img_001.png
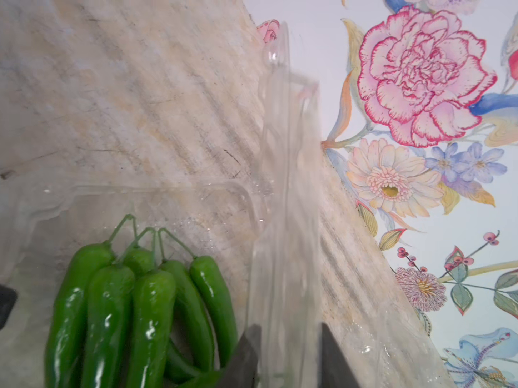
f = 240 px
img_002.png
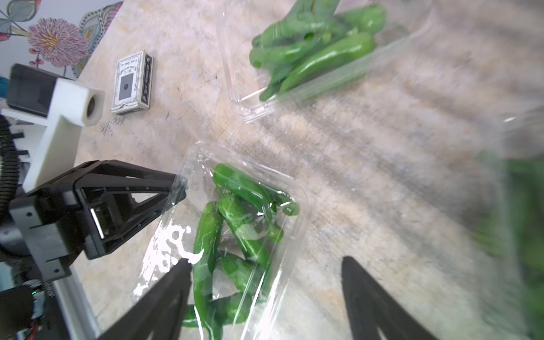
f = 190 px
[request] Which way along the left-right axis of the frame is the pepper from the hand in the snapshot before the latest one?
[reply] Left
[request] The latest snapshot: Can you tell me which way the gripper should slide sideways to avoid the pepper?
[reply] Left
